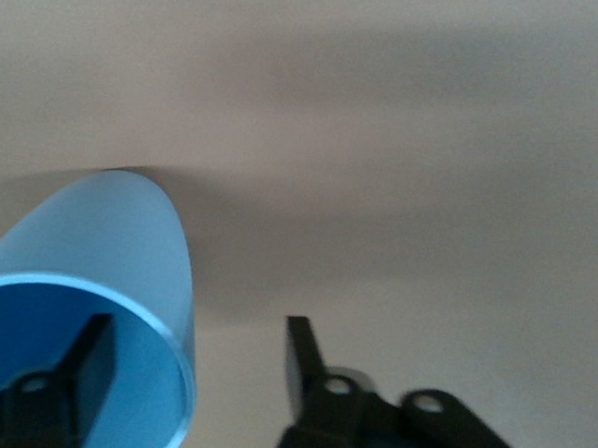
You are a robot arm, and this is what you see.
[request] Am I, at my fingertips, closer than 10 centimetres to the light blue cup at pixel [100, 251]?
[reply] Yes.
